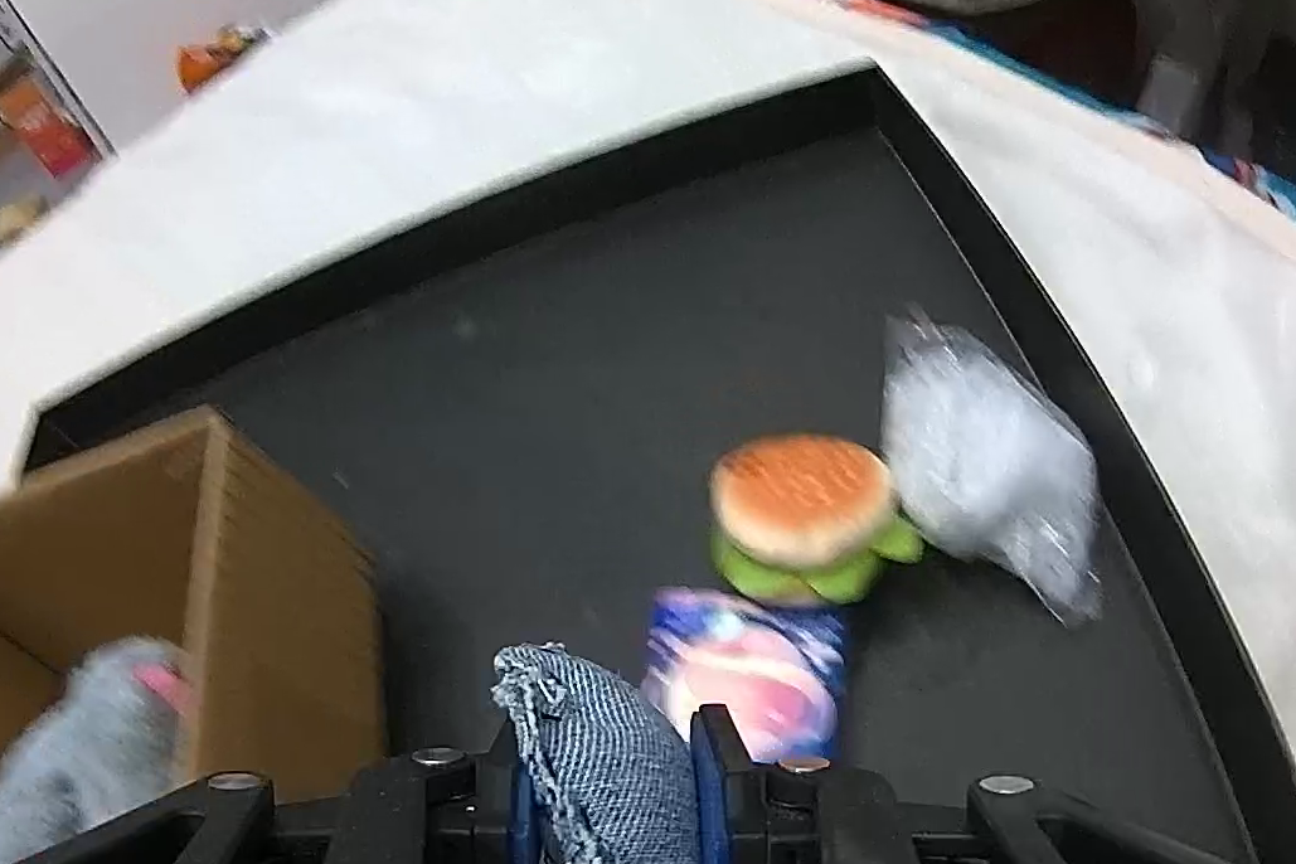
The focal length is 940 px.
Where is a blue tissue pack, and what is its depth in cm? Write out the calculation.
Location: (756, 669)
Edge pixels: (647, 659), (840, 695)
Apparent size = √((840 - 647)² + (695 - 659)²) = 196 px
True size ≈ 4.8 cm
Distance from the camera = focal length × true size / apparent size = 940 × 4.8 / 196 = 23.0 cm
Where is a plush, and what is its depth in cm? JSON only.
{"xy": [77, 757], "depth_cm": 19.6}
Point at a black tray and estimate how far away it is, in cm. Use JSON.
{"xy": [548, 406], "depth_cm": 30.7}
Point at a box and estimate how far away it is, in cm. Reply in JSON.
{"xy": [278, 569], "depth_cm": 21.5}
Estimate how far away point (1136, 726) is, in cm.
20.2
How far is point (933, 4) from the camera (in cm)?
42.3
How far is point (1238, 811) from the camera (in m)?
0.183
